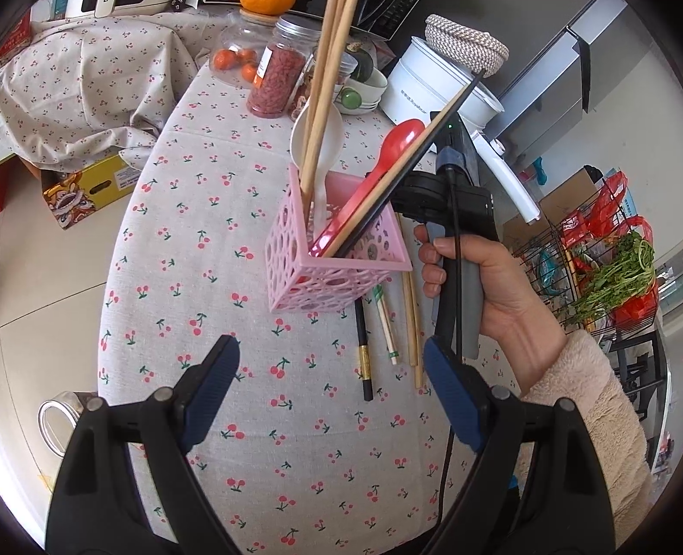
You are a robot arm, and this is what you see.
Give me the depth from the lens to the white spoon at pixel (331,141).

15.3 cm.

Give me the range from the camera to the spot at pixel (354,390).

22.2 cm.

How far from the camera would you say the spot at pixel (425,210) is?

21.0 cm.

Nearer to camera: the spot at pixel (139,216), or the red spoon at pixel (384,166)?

The red spoon at pixel (384,166).

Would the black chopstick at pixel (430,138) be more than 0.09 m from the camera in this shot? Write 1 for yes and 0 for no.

1

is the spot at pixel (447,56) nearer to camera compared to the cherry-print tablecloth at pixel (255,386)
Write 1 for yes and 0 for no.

0

